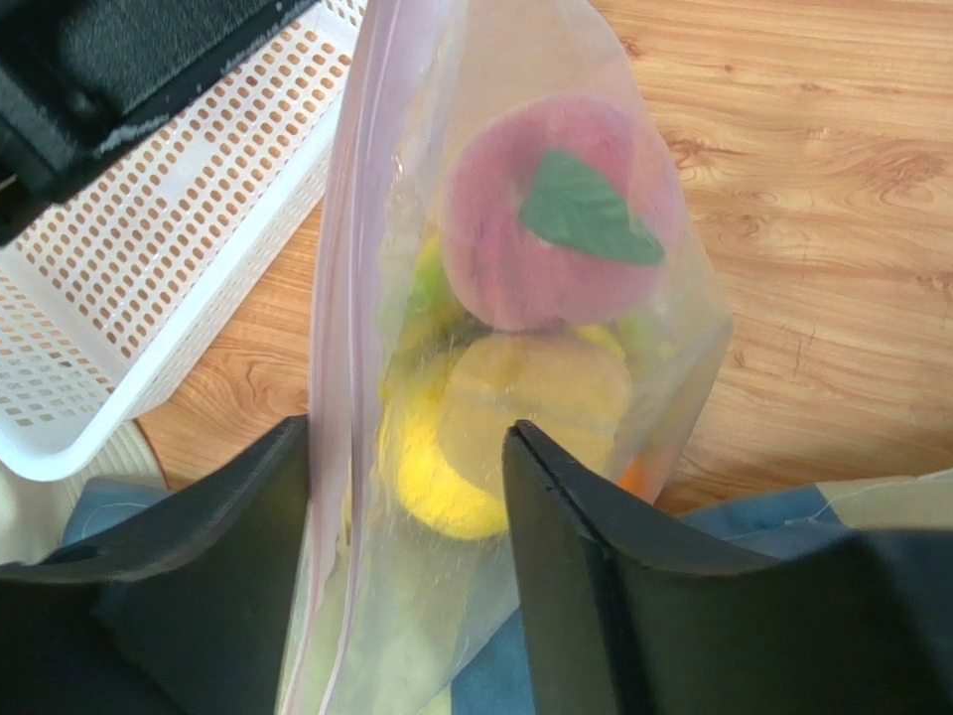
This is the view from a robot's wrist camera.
[INFO] the white basket seen at [51, 331] horizontal side vs hand: left
[INFO] forward reach from the fingertips to the white basket seen at [51, 331] (millimetres): 208
